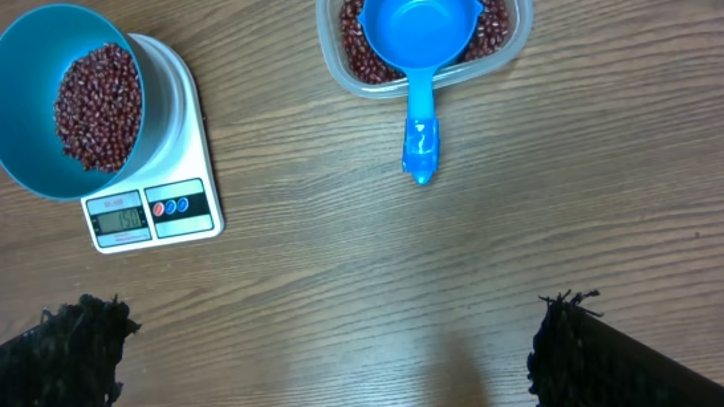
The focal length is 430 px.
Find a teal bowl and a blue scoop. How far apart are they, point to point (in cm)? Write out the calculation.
Teal bowl: pixel (61, 31), depth ≈ 39.5 cm
Blue scoop: pixel (423, 8), depth ≈ 36.9 cm
Offset in the image plane ≈ 32.9 cm
Depth offset = 39.5 − 36.9 = 2.6 cm
Straight-line distance = √(offset in the image plane² + depth offset²) = √(32.9² + 2.6²) = 33.0 cm
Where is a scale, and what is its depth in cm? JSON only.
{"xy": [155, 210], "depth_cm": 44.5}
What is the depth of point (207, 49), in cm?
44.4
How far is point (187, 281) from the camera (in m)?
0.462
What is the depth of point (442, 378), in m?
0.409
